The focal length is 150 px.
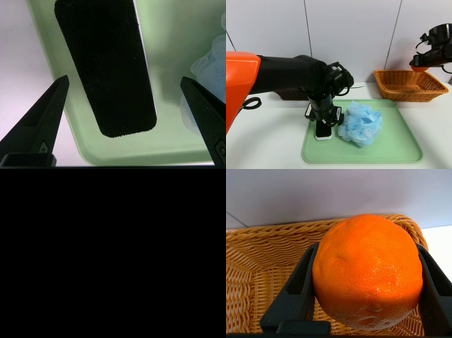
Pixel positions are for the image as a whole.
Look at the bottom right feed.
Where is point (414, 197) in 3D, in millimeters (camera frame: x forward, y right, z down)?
(186, 96, -71)

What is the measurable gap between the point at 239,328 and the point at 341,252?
0.225 meters

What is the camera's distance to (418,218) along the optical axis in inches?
9.77

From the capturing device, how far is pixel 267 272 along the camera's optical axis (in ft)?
0.845

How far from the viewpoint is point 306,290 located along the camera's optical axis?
0.083 meters

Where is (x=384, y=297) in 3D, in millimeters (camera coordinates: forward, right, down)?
(73, 22, 22)

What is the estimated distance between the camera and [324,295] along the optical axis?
8.5 centimetres

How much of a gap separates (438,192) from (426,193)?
0.052ft

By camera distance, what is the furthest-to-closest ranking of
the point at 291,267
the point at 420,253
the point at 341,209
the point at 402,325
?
the point at 291,267, the point at 402,325, the point at 341,209, the point at 420,253

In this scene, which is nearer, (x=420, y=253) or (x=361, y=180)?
(x=420, y=253)

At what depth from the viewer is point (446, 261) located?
0.279 metres

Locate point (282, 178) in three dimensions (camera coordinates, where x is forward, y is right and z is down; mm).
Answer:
(134, -48, -64)

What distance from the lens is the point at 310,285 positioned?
3.50 inches

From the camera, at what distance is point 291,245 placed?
0.221m

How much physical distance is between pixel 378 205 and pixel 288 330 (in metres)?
0.178

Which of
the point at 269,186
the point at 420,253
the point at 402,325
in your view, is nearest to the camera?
the point at 420,253

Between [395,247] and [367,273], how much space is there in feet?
0.075

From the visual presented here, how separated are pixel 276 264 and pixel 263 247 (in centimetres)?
4.8

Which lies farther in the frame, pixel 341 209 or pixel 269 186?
pixel 341 209

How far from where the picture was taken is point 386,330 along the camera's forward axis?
0.227 meters

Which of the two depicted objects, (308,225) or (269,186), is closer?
(269,186)

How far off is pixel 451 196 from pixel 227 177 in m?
0.249

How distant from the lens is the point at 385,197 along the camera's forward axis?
0.178 metres
